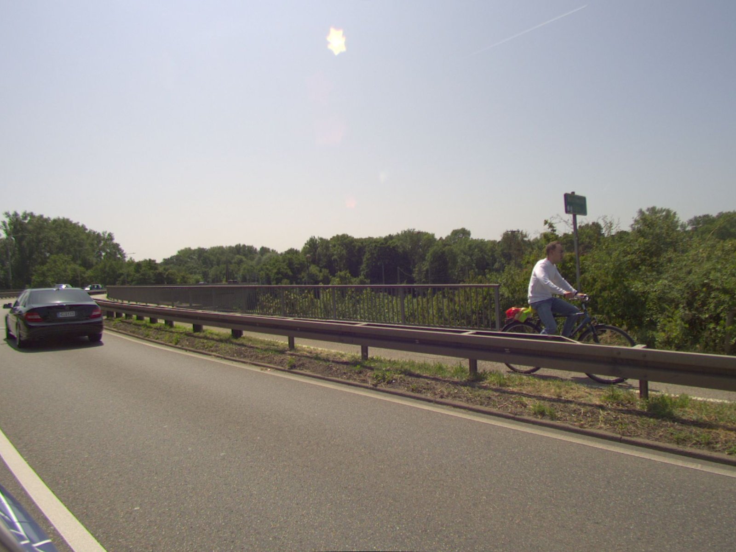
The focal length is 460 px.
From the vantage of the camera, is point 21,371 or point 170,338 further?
point 170,338

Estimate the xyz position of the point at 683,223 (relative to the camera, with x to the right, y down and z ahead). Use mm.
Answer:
(5735, -932, 8346)

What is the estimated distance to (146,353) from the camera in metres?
10.1

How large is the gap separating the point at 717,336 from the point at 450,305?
478 centimetres

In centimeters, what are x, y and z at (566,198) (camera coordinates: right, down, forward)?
(328, -125, 758)

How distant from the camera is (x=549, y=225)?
1397 centimetres

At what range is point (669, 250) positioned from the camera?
27.5 ft

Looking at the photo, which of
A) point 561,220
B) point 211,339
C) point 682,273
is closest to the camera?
point 682,273

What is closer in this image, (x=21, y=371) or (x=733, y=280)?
(x=733, y=280)

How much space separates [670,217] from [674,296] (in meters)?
2.09

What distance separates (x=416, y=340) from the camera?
244 inches

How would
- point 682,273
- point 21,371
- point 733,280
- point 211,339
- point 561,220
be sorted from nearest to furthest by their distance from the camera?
point 733,280 < point 682,273 < point 21,371 < point 211,339 < point 561,220

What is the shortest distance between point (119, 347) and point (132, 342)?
0.94 metres

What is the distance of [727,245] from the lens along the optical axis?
761 centimetres

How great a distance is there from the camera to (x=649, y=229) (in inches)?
325

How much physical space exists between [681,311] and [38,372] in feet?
34.1

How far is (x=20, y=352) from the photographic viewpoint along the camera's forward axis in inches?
421

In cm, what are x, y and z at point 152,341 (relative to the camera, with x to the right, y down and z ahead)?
(-549, 161, 1169)

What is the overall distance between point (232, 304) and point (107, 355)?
5.97 metres

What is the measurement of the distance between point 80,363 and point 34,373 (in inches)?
46.4

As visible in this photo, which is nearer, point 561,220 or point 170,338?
point 170,338

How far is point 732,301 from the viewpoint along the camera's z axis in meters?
6.44

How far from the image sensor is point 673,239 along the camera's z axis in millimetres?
8289
